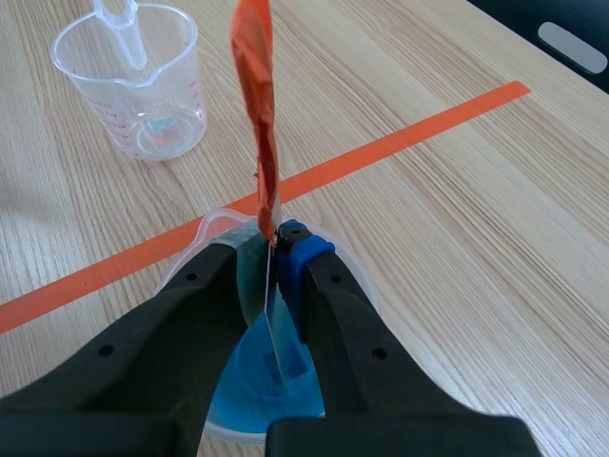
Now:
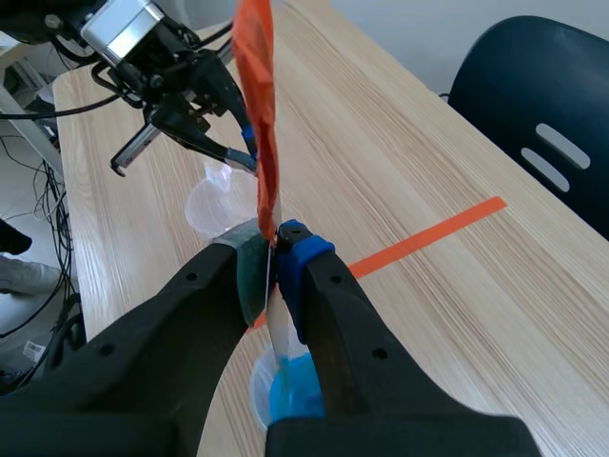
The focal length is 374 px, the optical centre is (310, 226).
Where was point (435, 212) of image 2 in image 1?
[438, 98]
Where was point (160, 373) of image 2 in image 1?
on the gripper
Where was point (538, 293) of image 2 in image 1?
[587, 194]
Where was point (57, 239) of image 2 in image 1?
out of view
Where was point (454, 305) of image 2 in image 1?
[477, 210]
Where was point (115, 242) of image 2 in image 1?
out of view
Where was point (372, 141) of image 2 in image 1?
[348, 19]
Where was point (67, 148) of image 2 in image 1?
out of view
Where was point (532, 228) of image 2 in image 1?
[567, 118]
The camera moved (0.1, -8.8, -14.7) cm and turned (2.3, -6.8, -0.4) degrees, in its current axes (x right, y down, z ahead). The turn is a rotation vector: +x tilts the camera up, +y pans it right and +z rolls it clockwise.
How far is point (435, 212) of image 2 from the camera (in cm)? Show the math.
Match in image 1: (438, 98)
Lens distortion: small
Corrected for the turn = (438, 98) rotated by (-2.3, 6.8, 0.4) degrees = (489, 110)
Shift in y = 110 - 212 = -102 px
Pixels from centre = 110 - 226 = -116 px
Depth = (focal length · move down - pixels from centre · move ahead) / shift = (374 · (-8.8) - (-116) · (-14.7)) / (-102) = (-3291.2 - 1705.2) / (-102) = -4996.4 / (-102) = 49.0 cm
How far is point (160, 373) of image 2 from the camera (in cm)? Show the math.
Match in image 1: it moves with the camera, so can't triangulate
Depth by eye ≈ 7.0 cm
